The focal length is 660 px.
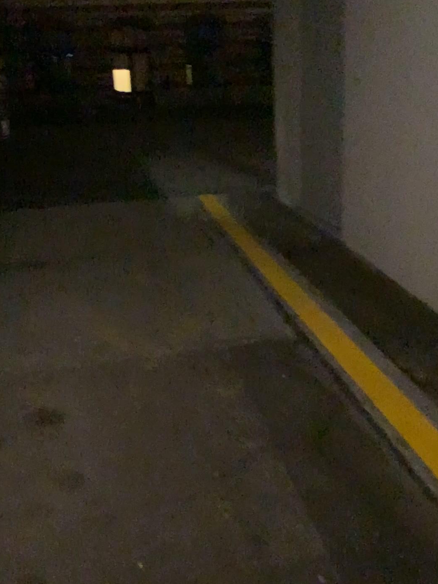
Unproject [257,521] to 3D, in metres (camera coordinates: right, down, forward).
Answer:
(0.13, 0.78, 2.27)

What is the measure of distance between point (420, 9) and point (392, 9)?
38 centimetres

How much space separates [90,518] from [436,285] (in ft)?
7.58

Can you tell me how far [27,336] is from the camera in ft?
12.8

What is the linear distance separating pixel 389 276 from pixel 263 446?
6.60 ft

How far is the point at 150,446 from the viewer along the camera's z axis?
9.01 feet

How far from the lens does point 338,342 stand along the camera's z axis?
3.45 m

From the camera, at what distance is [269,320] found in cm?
395

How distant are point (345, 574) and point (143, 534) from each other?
0.67 meters

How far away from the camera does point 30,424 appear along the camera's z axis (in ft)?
9.69

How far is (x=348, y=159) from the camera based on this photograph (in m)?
4.92

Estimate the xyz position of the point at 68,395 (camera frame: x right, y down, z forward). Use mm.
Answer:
(-716, 493, 3193)

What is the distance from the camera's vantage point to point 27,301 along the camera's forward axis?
4.43m

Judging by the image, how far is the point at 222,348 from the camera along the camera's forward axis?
11.9ft

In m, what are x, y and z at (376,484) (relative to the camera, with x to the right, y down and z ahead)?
(0.58, 0.70, 2.44)

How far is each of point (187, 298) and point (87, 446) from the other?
1.71 meters

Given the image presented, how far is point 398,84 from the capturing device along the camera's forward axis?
13.1 feet

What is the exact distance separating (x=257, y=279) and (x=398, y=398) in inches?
74.4
